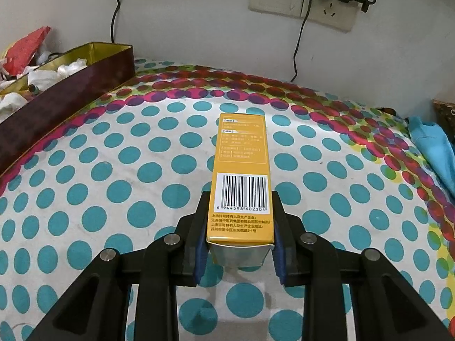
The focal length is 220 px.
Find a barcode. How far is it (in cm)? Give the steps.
Position in the image: (239, 193)
Endpoints: (215, 192), (268, 194)
Size in the image = √((268 - 215)² + (194 - 192)²) = 53 px
True size ≈ 2.5 cm
Distance = focal length · true size / size in the image = 220 · 2.5 / 53 = 10.4 cm
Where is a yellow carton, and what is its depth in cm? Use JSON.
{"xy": [241, 210], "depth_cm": 9.2}
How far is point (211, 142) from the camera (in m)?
0.224
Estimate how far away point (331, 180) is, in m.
0.197
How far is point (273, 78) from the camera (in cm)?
37.0
